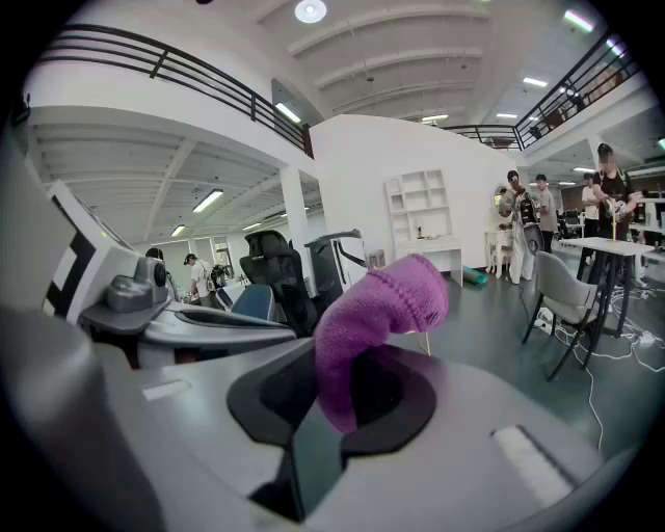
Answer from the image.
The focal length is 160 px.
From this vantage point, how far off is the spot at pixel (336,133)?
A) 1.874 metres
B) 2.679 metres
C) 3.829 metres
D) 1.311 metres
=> B)
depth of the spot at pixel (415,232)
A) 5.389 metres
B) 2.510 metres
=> B)
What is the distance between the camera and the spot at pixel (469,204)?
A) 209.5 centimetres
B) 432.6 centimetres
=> A)
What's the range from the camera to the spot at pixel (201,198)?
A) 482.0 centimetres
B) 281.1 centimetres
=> B)
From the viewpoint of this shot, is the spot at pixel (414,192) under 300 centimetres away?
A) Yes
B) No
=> A)
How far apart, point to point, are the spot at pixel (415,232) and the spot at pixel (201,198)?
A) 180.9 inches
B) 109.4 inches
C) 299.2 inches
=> A)
